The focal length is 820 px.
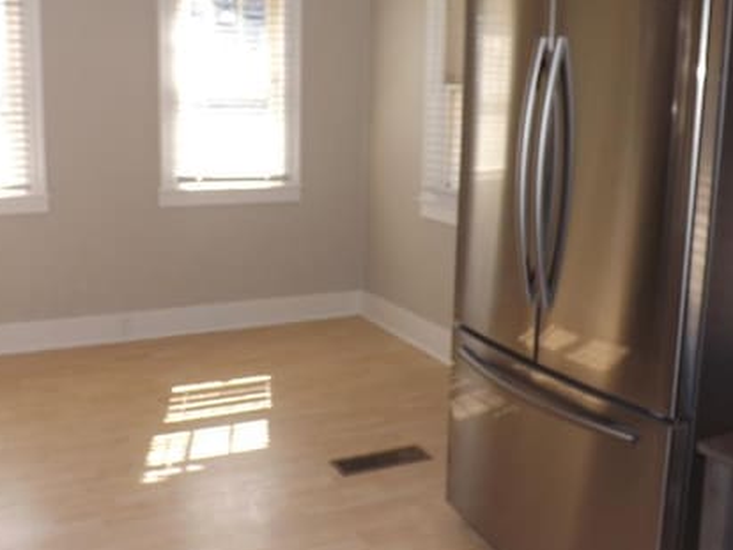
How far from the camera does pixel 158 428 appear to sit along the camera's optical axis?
363cm

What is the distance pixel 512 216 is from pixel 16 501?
2039 mm

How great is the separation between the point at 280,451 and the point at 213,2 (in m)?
2.69

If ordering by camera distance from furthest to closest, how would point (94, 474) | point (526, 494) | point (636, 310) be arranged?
1. point (94, 474)
2. point (526, 494)
3. point (636, 310)

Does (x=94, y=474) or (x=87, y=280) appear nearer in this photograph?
(x=94, y=474)

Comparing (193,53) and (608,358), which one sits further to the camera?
(193,53)

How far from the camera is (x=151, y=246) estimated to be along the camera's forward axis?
15.9ft

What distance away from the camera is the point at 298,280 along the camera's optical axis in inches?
209

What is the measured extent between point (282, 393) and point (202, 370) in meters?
0.55

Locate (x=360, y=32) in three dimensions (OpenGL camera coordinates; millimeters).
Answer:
(-40, 1531, -5116)

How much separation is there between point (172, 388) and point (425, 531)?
1.72 meters

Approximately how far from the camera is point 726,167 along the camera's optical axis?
6.29 feet

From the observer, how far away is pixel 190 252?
16.2 feet

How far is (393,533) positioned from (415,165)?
245 cm

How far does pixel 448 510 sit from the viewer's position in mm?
3028

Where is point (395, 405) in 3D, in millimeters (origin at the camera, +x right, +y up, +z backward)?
(136, -619, -3977)

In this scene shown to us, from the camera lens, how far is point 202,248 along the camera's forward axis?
4973 mm

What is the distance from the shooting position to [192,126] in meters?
4.77

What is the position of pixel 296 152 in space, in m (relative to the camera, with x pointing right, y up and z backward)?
(-0.44, 0.76, -5.09)

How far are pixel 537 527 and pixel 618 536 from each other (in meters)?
0.31

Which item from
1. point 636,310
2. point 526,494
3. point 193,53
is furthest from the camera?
point 193,53

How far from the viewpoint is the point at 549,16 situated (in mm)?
2214
